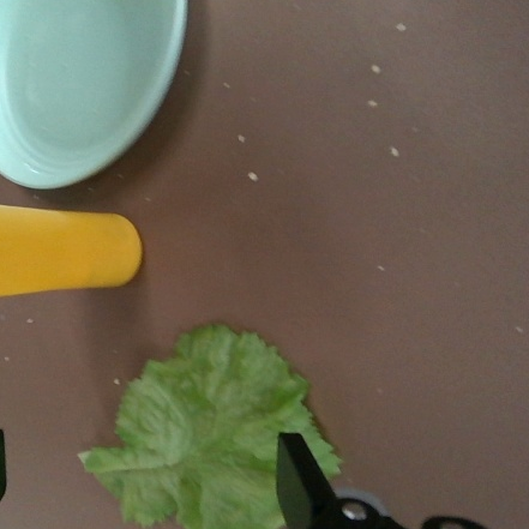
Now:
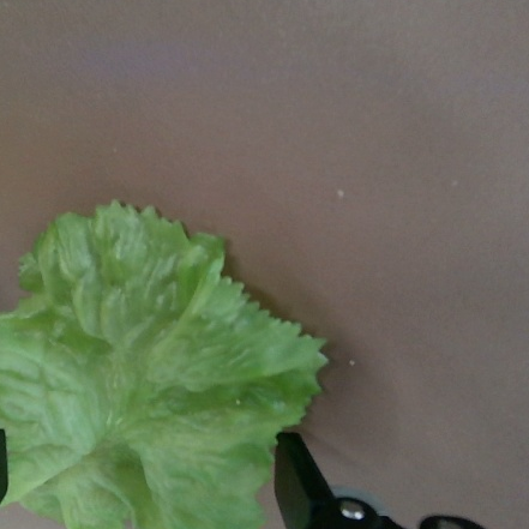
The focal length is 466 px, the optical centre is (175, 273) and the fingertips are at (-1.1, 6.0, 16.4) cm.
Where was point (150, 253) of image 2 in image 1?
[263, 371]
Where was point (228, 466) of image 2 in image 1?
[263, 507]
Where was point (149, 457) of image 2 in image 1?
[213, 483]
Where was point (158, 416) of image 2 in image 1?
[226, 463]
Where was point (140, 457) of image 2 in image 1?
[203, 481]
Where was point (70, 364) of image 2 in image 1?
[183, 408]
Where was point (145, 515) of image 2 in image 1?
[190, 517]
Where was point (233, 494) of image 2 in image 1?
[261, 524]
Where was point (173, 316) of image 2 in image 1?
[260, 410]
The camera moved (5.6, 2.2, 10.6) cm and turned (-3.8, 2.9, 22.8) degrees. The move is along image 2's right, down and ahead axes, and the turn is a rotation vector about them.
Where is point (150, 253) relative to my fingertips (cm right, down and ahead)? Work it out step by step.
Match in image 1: (263, 371)
Lens distortion: small
With the camera's turn undone = (263, 371) rotated by (3.8, -2.9, -22.8) degrees = (263, 303)
Disparity in x = 263 − 150 = 113 px
Pixels from centre = 263 − 175 = 88 px
Depth = (focal length × move right − pixels from centre × move ahead) ÷ disparity = (466 × 5.6 − 88 × 10.6) ÷ 113 = (2609.6 − 932.8) ÷ 113 = 1676.8 ÷ 113 = 14.8 cm
Right of the camera = (x − centre x) × depth ÷ focal length = (150 − 175) × 14.8 ÷ 466 = -0.8 cm
Down from the camera = (y − centre y) × depth ÷ focal length = (253 − 273) × 14.8 ÷ 466 = -0.6 cm
From the fingertips = (right, down, depth) − fingertips = (-0.8, -0.6, 14.8) − (-1.1, 6.0, 16.4) = (0.3, -6.6, -1.6) cm
Between the fingers? no
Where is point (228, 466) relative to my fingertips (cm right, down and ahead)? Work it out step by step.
Match in image 1: (263, 507)
Lens distortion: small
With the camera's turn undone = (263, 507) rotated by (3.8, -2.9, -22.8) degrees = (312, 422)
Disparity in x = 312 − 228 = 84 px
Pixels from centre = 312 − 175 = 137 px
Depth = (focal length × move right − pixels from centre × move ahead) ÷ disparity = (466 × 5.6 − 137 × 10.6) ÷ 84 = (2609.6 − 1452.2) ÷ 84 = 1157.4 ÷ 84 = 13.8 cm
Right of the camera = (x − centre x) × depth ÷ focal length = (228 − 175) × 13.8 ÷ 466 = 1.6 cm
Down from the camera = (y − centre y) × depth ÷ focal length = (466 − 273) × 13.8 ÷ 466 = 5.7 cm
From the fingertips = (right, down, depth) − fingertips = (1.6, 5.7, 13.8) − (-1.1, 6.0, 16.4) = (2.7, -0.3, -2.6) cm
Between the fingers? maybe
